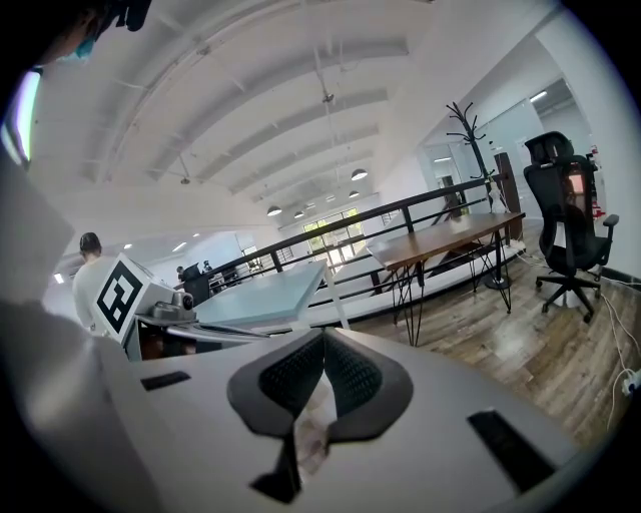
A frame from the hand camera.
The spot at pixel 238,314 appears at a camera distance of 0.62 meters.
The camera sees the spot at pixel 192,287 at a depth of 1.38 meters.
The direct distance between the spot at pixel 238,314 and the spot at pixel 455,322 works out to 1.47 meters.
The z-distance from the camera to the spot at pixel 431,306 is 1.21 meters.
